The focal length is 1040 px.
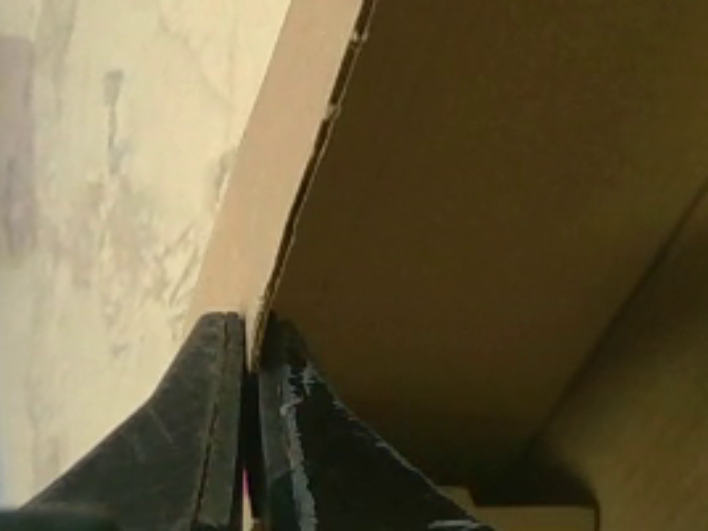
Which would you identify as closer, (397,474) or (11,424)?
(397,474)

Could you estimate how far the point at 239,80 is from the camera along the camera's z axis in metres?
0.381

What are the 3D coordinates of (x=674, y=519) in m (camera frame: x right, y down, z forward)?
(0.058, 0.046, 0.197)

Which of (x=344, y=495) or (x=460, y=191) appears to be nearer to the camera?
(x=344, y=495)

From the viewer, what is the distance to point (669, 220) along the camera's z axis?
0.606 feet

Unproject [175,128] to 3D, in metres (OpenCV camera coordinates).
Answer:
(-0.077, -0.059, 0.440)

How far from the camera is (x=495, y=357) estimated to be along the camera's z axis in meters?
0.188

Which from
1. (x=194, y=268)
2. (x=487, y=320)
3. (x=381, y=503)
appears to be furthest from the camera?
(x=194, y=268)

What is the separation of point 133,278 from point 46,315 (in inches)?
6.93

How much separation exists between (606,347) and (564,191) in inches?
1.83

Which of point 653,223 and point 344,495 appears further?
point 653,223

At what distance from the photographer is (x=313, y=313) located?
155 mm

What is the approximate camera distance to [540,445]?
0.215m

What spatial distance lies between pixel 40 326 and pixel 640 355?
0.520m

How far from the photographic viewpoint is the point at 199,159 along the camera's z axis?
1.364 feet

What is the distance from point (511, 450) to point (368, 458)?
0.124 metres

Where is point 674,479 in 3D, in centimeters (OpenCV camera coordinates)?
(5.8, 3.9, 19.6)

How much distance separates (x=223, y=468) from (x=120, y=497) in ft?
0.037

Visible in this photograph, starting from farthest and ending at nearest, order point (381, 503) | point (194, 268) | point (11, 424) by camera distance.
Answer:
point (11, 424) > point (194, 268) > point (381, 503)

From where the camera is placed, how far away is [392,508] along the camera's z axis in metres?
0.083

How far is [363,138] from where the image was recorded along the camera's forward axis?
13.8 centimetres

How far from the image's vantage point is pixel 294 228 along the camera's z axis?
142 mm

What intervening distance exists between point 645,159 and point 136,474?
111 mm
